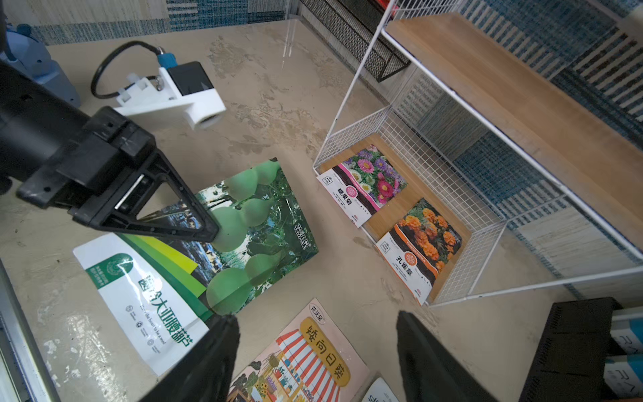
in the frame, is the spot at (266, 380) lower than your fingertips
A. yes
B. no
A
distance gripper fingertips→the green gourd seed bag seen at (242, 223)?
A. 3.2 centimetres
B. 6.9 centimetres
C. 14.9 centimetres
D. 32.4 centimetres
C
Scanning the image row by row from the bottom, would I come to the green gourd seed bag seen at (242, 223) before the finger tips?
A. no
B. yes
A
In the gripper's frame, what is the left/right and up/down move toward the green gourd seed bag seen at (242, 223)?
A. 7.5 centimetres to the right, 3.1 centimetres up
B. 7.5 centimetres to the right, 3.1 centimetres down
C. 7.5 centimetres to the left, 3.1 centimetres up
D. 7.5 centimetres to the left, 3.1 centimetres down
D
